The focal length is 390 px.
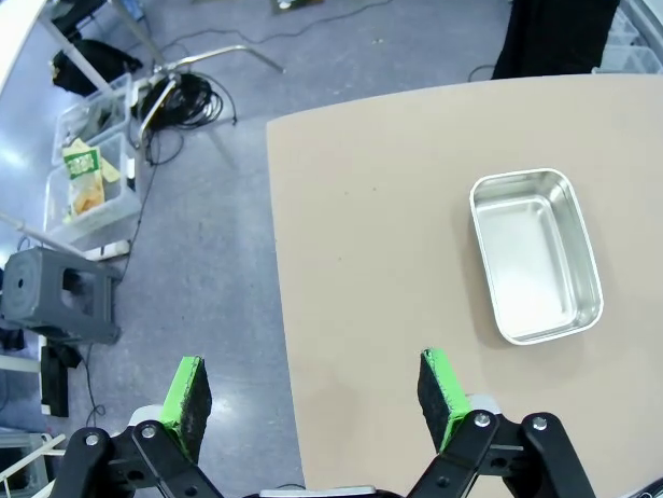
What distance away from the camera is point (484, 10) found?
1648 millimetres

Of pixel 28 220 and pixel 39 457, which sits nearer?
pixel 39 457

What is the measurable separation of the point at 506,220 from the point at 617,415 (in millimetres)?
281

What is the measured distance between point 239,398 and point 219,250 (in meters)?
0.585

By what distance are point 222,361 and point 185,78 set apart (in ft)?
4.604

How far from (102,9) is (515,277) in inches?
132.39

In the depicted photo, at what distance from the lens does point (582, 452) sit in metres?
0.343

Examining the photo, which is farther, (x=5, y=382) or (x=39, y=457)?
(x=5, y=382)

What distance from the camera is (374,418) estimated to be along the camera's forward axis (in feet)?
1.317

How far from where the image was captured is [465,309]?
0.420 metres

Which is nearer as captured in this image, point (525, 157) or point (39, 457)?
point (525, 157)

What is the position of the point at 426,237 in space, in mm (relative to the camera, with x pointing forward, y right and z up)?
(452, 112, 14)

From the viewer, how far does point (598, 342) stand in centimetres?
37.7

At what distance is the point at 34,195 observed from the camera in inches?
74.20

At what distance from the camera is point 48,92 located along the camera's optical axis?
2.170 meters

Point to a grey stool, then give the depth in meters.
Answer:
(56,294), 1.233 meters

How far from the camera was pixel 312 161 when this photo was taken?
1.662 ft

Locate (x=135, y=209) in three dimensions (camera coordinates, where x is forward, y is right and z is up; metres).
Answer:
(1.660, -0.915, 0.188)
